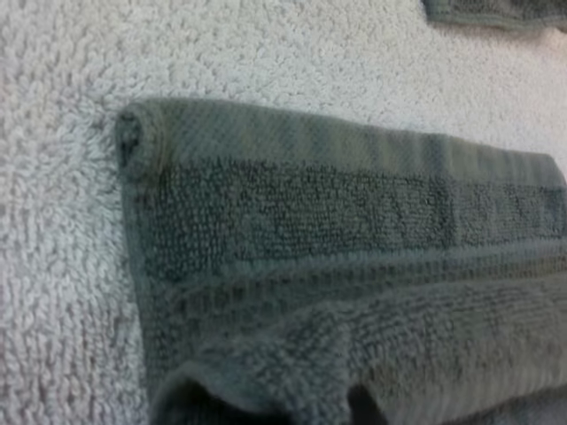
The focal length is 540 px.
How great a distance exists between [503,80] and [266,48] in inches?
6.42

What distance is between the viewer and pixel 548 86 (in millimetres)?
318

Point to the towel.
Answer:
(337,221)

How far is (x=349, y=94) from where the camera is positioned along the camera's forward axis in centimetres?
18.7

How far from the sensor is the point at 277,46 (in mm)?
165

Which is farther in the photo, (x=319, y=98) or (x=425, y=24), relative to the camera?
(x=425, y=24)

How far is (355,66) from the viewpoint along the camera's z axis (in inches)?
7.54

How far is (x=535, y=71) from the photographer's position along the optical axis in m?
0.307

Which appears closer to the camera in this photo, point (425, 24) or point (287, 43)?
point (287, 43)

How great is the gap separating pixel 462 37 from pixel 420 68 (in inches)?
1.82

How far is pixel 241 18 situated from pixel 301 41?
0.024 m

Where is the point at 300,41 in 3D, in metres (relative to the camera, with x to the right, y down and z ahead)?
(0.002, -0.058, 0.172)

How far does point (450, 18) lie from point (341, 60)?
8.6cm

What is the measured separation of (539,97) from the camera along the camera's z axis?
0.305 m

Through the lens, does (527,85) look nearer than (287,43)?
No

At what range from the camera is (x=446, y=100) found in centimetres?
23.2

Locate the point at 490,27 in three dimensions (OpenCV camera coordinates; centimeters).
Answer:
(9.8, -9.8, 27.3)

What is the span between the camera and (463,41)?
0.826ft
